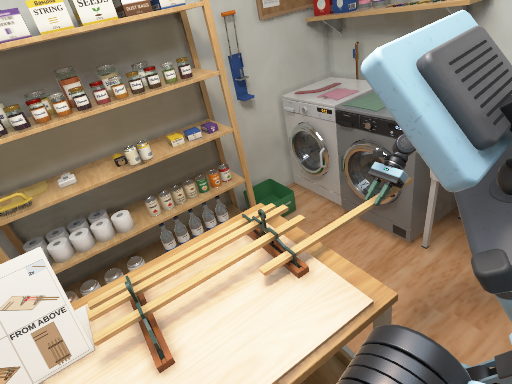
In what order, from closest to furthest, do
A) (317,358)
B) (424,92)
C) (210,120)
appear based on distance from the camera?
(424,92) < (317,358) < (210,120)

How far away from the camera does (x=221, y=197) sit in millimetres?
2695

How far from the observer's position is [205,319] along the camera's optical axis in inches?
33.53

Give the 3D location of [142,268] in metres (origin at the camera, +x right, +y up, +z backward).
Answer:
(-0.389, -0.262, -1.099)

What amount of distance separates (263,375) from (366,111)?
5.503 feet

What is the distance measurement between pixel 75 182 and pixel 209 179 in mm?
811

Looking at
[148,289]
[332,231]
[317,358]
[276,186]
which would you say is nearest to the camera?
[317,358]

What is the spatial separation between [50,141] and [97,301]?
4.545 ft

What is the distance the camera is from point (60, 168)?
1972 mm

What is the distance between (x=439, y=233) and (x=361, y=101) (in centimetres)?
102.5

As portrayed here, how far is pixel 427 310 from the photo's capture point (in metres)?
1.69

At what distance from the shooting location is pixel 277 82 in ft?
8.56

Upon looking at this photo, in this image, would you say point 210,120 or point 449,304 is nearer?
point 449,304

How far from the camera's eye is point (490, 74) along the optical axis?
47.9 cm

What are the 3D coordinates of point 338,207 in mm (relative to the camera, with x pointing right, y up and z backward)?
(672, -126, -2613)

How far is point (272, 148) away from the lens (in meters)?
2.81

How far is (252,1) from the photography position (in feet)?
7.44

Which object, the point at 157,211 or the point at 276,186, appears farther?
the point at 276,186

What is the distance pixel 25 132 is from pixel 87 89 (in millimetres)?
540

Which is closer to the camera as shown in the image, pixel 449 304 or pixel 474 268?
pixel 474 268

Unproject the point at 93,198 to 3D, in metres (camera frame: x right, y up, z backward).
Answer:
(-1.082, -0.043, -2.138)

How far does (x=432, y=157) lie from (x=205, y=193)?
1.86 metres

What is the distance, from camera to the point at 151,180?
91.07 inches
